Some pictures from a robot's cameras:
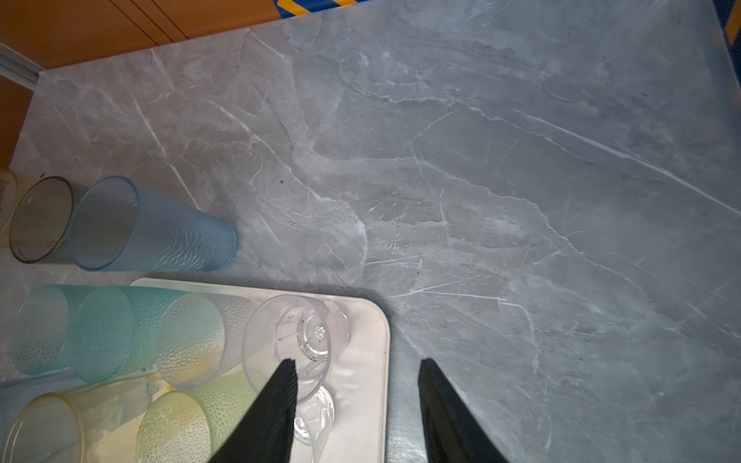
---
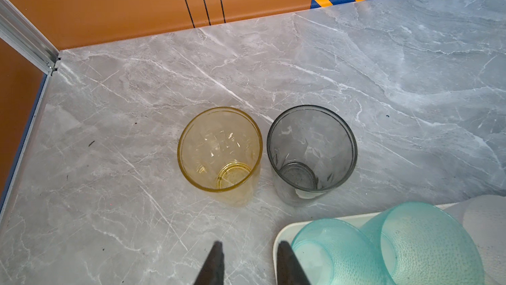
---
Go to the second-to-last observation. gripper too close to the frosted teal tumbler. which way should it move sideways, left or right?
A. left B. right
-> B
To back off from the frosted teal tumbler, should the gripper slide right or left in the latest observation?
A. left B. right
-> A
